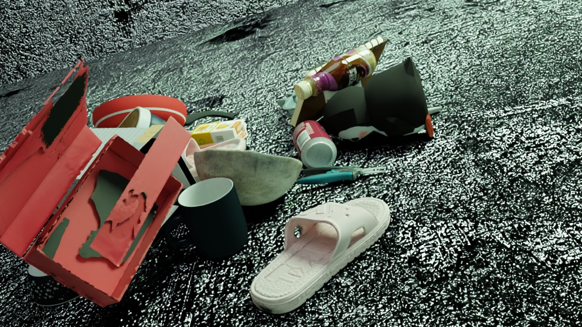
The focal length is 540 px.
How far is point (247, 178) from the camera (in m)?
0.832
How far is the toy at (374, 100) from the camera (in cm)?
97.2
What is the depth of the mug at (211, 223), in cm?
79.4
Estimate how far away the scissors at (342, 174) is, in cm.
89.8
